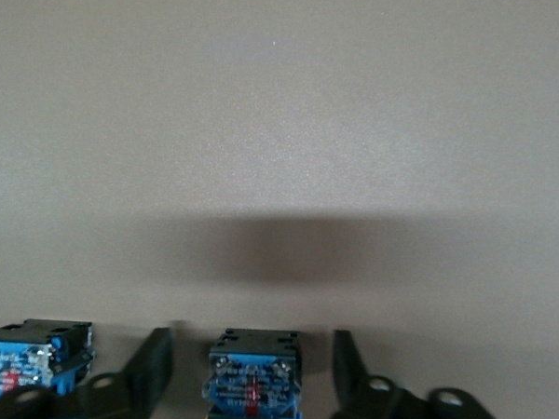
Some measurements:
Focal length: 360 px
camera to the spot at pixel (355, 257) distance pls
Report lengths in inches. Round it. 6 inches.
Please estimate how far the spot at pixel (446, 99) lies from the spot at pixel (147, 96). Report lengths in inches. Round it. 5 inches.
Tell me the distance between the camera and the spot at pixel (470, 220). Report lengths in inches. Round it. 6 inches.
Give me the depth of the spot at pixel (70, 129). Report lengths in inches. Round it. 7 inches.
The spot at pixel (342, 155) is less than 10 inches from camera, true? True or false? True.
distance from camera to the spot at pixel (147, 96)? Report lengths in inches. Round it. 6 inches.
